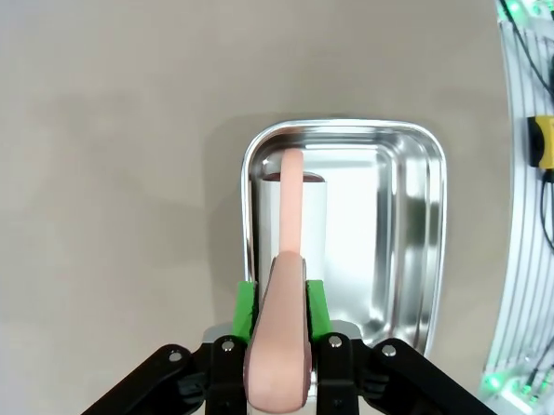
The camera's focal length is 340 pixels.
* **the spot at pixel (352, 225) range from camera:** 0.251 m.
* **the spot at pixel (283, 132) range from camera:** 0.187 m.
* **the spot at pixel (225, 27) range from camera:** 0.223 m.
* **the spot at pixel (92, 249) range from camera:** 0.233 m.
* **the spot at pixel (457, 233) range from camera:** 0.262 m.
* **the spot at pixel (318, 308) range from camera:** 0.130 m.
